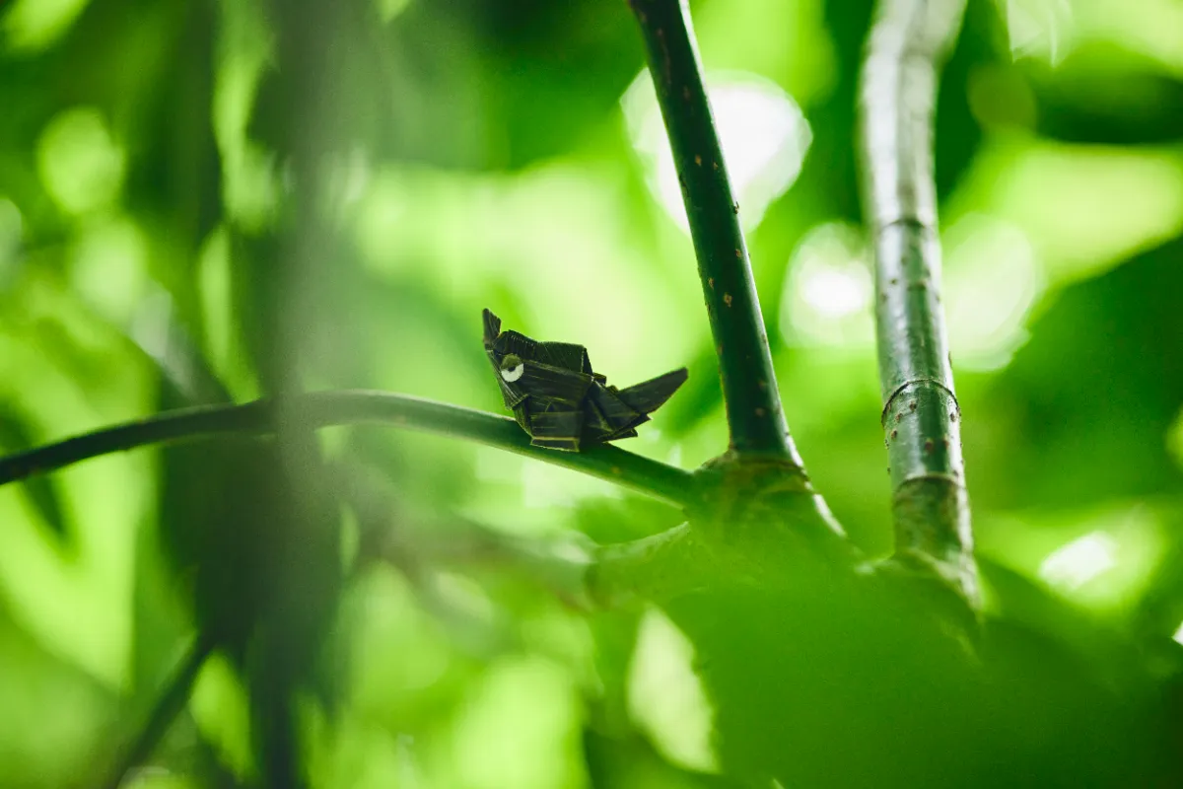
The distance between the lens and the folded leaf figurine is 20.0 cm.
